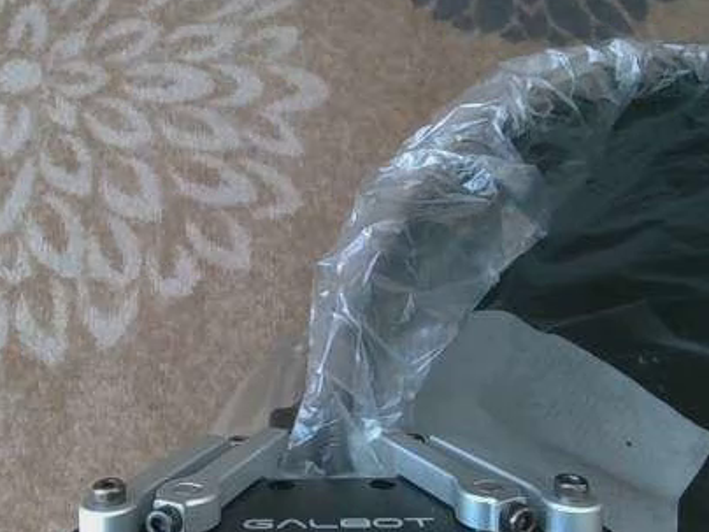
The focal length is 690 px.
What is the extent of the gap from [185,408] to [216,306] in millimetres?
69

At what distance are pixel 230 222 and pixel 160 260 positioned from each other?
55mm

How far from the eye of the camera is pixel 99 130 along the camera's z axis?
1.567 ft

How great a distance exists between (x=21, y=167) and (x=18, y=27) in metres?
0.122

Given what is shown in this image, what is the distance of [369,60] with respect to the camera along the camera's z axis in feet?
1.796

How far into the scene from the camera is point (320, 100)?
524 millimetres

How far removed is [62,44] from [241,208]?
0.190m

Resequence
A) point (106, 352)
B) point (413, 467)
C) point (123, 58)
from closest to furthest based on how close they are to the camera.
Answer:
point (413, 467), point (106, 352), point (123, 58)

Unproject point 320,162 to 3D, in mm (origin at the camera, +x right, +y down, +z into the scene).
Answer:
(-26, -76, 504)

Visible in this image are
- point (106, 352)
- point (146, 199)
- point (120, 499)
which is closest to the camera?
point (120, 499)

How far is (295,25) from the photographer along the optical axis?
1.790 feet

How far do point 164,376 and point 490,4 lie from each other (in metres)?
0.409

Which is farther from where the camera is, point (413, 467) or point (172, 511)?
point (413, 467)

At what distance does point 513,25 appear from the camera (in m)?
0.590

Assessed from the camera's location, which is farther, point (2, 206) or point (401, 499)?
point (2, 206)

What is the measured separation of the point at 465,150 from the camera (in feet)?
0.596

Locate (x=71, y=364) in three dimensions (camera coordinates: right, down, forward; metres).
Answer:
(-0.177, 0.062, 0.415)

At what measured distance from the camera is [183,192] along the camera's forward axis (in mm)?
474

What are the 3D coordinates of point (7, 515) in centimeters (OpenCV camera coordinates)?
(-19.9, 14.4, 37.7)

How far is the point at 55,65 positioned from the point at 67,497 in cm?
30.8

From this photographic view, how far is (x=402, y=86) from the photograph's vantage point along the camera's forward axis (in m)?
0.544

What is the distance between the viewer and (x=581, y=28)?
1.976 ft

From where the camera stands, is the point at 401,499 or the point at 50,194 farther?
the point at 50,194
